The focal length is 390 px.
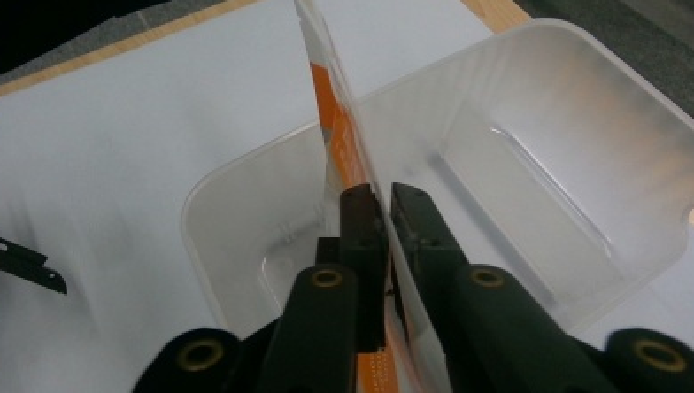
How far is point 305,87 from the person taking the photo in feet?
1.026

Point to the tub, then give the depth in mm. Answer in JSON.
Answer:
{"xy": [542, 142], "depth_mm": 272}

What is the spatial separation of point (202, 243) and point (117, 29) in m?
1.195

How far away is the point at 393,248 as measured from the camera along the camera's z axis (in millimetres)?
84

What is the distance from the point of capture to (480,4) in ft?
1.254

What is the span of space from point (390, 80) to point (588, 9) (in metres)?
1.325

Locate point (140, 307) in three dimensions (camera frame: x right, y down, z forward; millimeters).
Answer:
(-129, 70, 241)

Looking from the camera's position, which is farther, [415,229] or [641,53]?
[641,53]

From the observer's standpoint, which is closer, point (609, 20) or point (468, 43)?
point (468, 43)

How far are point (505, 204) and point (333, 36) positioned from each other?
20.5cm

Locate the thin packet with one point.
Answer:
(333, 126)

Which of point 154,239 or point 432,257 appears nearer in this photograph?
point 432,257

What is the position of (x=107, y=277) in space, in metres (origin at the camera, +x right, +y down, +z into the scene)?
(-0.156, 0.052, 0.249)

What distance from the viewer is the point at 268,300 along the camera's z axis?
243mm

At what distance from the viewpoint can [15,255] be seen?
201 millimetres

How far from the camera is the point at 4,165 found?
0.284 meters

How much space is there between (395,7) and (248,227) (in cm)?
25.1

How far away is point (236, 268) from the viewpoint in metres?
0.251

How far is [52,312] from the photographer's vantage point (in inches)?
9.47
